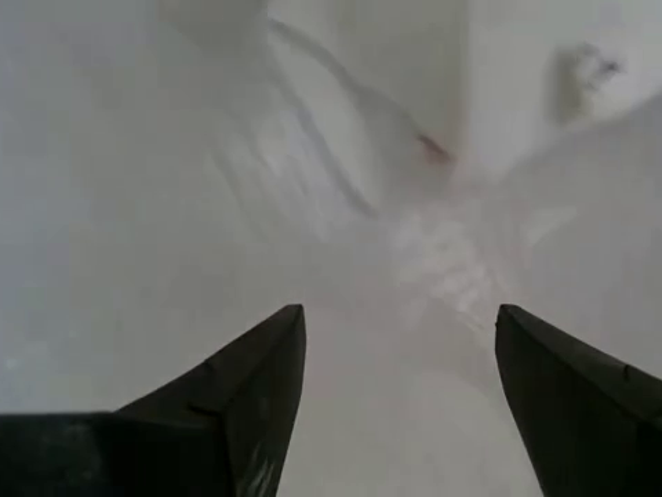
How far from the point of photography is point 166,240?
0.607 feet

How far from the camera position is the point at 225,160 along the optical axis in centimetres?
18.7

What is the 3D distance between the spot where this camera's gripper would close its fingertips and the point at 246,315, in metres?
0.098

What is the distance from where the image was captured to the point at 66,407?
0.597 ft

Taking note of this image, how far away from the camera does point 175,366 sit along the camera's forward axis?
18.7cm

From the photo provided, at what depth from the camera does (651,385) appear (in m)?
0.065

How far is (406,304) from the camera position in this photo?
0.201 m

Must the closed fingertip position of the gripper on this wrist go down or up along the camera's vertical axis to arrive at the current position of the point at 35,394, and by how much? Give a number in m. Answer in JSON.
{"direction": "down", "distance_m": 0.038}

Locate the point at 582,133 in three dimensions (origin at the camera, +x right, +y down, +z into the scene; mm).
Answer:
(122, -56, 210)

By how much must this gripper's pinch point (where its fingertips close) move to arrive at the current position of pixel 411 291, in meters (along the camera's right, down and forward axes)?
(0.020, 0.001, 0.093)

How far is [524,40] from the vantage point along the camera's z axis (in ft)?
0.665

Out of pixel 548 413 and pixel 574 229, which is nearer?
pixel 548 413

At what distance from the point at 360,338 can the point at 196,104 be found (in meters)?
0.120

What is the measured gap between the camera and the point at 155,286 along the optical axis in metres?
0.185

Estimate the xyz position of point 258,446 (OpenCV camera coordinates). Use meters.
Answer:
(-0.012, 0.032, 0.073)

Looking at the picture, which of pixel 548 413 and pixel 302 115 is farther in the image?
pixel 302 115

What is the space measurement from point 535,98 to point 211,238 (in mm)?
161

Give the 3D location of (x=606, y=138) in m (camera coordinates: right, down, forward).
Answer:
(0.136, -0.054, 0.212)

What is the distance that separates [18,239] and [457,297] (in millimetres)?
182

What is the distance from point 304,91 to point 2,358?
15.9 cm

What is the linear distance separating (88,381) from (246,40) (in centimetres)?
15.1

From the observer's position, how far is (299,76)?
189 millimetres

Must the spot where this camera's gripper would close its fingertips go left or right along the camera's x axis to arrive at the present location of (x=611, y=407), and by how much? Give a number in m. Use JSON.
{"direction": "right", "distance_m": 0.023}

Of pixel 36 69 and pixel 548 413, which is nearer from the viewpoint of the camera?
pixel 548 413

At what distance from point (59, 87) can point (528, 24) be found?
0.202 meters
